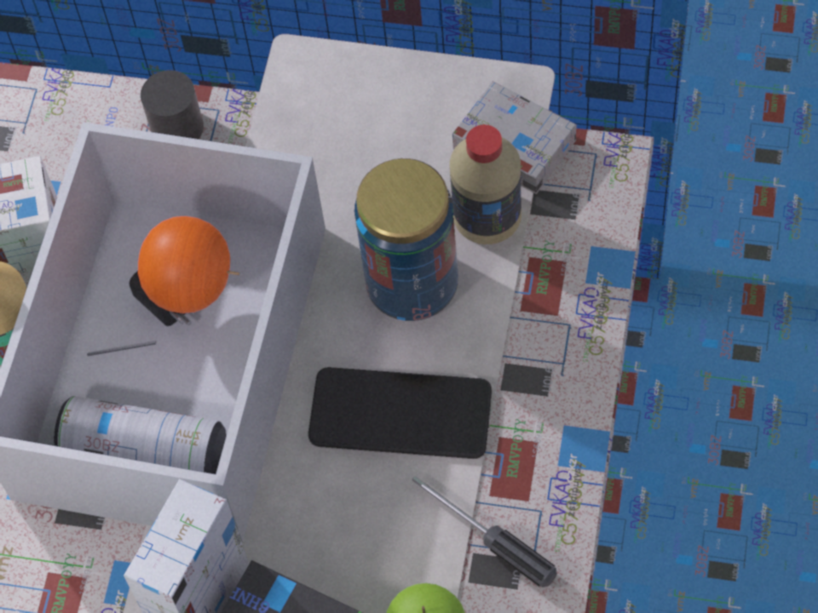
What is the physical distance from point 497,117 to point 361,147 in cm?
12.6

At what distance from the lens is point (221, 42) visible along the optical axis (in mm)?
2433

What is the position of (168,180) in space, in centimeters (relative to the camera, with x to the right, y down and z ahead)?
(-20.8, -10.9, 180.3)

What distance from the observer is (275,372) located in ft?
5.65

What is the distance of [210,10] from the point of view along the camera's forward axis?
2.38 metres

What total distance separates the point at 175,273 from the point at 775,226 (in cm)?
128.2

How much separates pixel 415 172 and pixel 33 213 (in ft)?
1.11

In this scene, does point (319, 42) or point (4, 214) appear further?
point (319, 42)

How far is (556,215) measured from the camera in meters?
1.83

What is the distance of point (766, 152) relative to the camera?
2.84m

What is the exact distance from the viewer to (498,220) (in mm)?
1785

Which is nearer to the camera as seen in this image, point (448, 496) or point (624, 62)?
point (448, 496)

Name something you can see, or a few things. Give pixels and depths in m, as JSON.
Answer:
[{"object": "cylinder", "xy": [172, 105], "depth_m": 1.841}]

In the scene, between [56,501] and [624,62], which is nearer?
[56,501]

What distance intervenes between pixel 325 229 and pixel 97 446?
0.956 feet

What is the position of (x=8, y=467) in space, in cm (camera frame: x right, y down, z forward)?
(-31.9, 12.9, 166.3)

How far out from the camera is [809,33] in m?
2.92

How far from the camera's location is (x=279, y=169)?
174.5 cm
